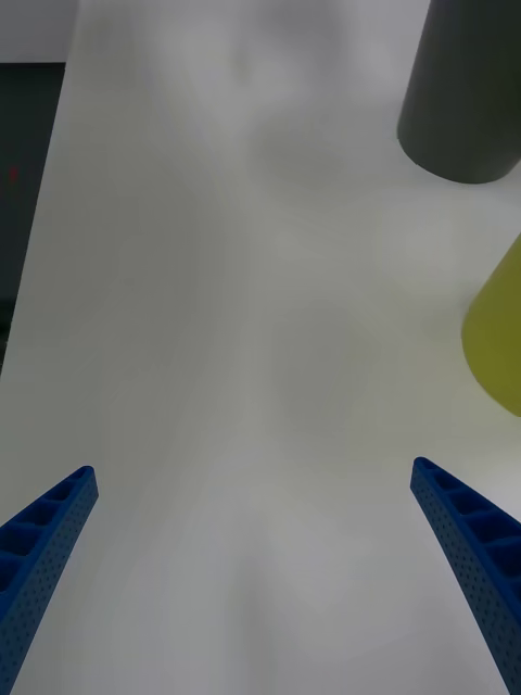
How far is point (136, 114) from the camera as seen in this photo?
55.7 cm

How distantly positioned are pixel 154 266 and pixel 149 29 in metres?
0.457

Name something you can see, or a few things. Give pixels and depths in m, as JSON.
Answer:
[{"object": "green bin", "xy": [497, 336], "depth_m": 0.368}, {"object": "gray bin", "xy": [460, 97], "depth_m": 0.448}]

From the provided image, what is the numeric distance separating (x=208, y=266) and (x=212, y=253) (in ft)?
0.058

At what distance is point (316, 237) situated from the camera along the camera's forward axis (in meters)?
0.483

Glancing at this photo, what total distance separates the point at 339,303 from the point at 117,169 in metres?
0.309

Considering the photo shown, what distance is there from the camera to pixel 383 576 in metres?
0.331

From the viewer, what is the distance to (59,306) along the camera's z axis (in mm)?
415

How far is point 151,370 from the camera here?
0.391 meters

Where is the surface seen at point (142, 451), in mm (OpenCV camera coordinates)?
(-95, 84, 356)

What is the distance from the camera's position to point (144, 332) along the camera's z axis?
40.9cm

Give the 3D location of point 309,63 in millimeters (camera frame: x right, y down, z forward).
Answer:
(82, -435, 639)

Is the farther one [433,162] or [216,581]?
[433,162]

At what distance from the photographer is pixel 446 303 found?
453 mm

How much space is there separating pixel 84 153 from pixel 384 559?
545mm

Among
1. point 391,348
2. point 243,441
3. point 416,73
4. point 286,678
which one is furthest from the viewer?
point 416,73

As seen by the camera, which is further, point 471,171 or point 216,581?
point 471,171

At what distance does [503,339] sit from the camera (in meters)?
0.362
